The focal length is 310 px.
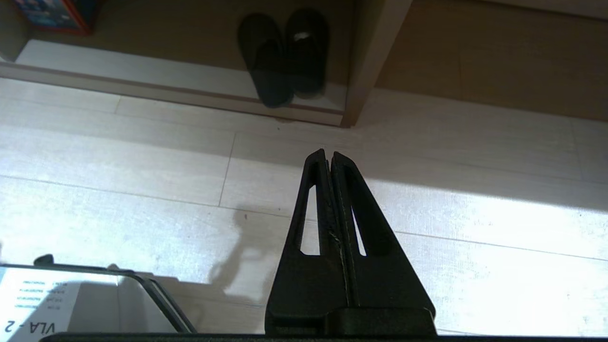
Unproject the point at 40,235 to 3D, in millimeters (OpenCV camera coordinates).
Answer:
(-572, 142, 657)

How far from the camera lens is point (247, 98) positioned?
72.2 cm

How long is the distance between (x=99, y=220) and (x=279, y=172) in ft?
1.361

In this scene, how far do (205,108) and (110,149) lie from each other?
0.246 m

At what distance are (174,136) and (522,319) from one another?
0.909 metres

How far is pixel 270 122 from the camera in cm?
78.6

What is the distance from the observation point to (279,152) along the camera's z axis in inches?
29.96

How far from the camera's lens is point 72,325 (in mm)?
390

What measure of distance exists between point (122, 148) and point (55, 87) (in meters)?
0.256

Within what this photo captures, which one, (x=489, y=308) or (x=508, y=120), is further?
(x=508, y=120)

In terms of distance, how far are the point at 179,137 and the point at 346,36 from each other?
0.500m

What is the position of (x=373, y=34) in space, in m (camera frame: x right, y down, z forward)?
(0.116, -0.228, 0.513)

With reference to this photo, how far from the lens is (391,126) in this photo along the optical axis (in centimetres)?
80.6

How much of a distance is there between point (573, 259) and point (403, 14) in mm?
721

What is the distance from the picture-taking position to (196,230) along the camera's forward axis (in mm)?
685

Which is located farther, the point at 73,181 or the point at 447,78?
the point at 447,78

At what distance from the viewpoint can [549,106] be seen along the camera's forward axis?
86.2cm

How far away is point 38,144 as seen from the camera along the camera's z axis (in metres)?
0.725

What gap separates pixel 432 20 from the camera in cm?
93.3

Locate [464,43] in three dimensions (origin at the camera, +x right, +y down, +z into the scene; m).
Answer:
(0.480, -0.379, 0.912)
